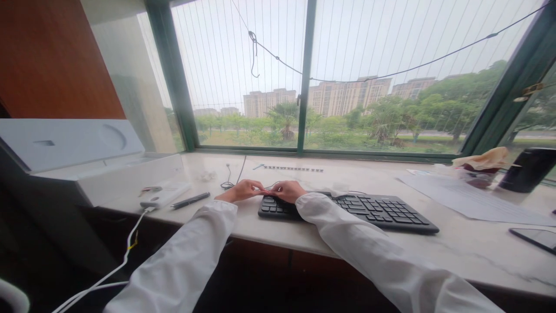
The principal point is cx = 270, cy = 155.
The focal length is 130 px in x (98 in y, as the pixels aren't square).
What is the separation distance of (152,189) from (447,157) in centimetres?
152.1

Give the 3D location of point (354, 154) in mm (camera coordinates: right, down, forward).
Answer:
(560, -11, 895)

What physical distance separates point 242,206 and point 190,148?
1.047 meters

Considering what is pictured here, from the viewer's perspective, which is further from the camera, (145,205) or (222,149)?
(222,149)

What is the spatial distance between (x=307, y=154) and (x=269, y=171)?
0.372m

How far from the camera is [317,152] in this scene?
3.028 feet

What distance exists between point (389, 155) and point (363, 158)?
0.482ft

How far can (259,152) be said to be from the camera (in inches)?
45.28

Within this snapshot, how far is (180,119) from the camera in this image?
3.559 ft

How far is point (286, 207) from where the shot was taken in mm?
380

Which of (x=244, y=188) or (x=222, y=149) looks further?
(x=222, y=149)

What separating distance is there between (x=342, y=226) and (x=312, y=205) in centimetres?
7.5

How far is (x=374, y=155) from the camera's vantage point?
883mm

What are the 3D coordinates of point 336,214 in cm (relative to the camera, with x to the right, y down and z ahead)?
(13.6, 16.0, 27.6)

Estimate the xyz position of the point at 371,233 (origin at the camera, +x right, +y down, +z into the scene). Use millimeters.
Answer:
(183, 187, 244)

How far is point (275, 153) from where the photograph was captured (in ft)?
3.577

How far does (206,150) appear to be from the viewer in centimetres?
122.9

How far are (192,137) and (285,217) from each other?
1.159 m

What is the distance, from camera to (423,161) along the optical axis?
2.687 feet

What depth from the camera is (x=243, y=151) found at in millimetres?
1171
